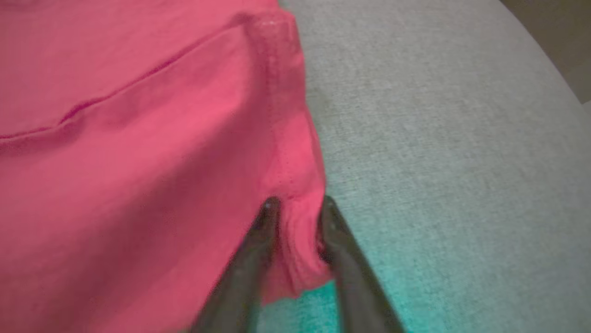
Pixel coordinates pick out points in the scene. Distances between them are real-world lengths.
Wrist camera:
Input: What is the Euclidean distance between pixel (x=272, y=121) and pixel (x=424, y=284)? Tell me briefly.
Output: Around 9.7 cm.
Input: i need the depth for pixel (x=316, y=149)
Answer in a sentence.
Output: It's 10.6 cm away.
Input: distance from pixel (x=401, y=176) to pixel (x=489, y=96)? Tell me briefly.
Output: Somewhere around 9.0 cm.
